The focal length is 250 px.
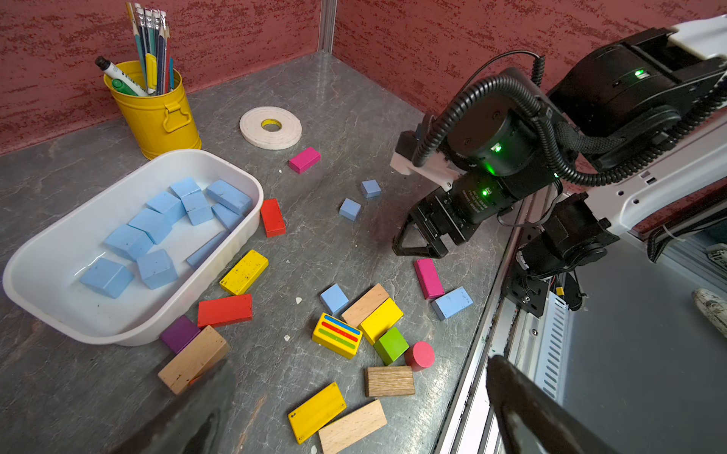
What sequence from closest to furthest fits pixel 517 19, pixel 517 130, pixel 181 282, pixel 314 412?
pixel 517 130, pixel 314 412, pixel 181 282, pixel 517 19

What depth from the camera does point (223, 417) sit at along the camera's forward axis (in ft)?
0.289

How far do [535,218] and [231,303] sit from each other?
2.035ft

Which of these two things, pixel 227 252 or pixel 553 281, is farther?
pixel 553 281

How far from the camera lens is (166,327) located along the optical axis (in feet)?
0.929

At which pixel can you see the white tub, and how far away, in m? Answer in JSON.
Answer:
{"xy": [66, 232], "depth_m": 0.289}

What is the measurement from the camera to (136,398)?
0.266m

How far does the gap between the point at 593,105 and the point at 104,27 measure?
2.167ft

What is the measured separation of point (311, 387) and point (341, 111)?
559mm

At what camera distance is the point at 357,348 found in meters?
0.317

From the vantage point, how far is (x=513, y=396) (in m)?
0.080

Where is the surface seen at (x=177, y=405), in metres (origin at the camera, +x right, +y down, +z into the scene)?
(-0.052, 0.047, 0.072)

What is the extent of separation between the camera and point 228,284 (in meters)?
0.335

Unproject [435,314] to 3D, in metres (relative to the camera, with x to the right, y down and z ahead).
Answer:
(0.115, 0.131, 0.394)

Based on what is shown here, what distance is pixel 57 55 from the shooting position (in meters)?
0.382

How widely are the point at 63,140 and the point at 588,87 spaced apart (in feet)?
2.326

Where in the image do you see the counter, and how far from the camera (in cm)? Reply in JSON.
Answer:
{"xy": [334, 101], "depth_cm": 65.6}

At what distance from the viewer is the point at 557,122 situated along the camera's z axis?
19.9cm
